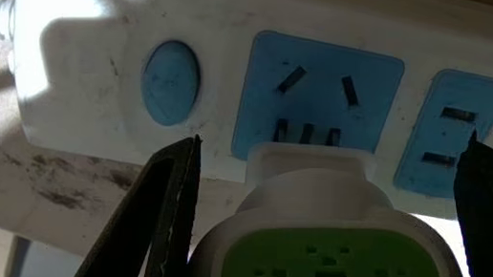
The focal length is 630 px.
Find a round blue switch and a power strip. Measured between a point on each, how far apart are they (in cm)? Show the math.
Round blue switch: at (170, 81), depth ≈ 14.4 cm
Power strip: at (210, 13), depth ≈ 13.5 cm
Offset in the image plane ≈ 1.7 cm
Depth offset = 14.4 - 13.5 = 0.9 cm
Total distance = √(offset in the image plane² + depth offset²) = √(1.7² + 0.9²) = 1.9 cm
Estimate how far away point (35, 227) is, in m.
0.207
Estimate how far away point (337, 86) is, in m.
0.144
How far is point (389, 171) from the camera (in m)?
0.157
